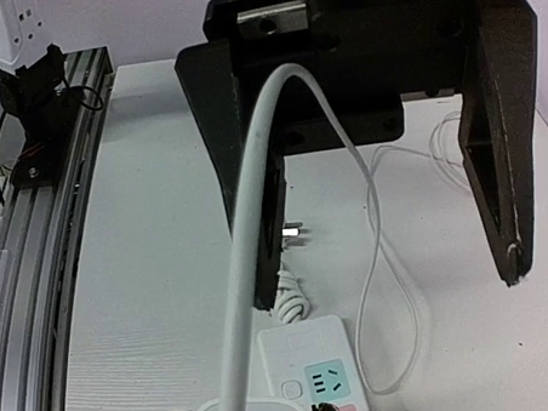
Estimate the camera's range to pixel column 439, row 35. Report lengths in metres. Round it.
That's 0.12 meters.
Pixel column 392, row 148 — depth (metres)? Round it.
Roughly 0.54 meters.
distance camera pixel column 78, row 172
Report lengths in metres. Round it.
About 0.51 meters from the camera.
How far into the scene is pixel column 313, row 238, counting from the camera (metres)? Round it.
0.46 meters or so.
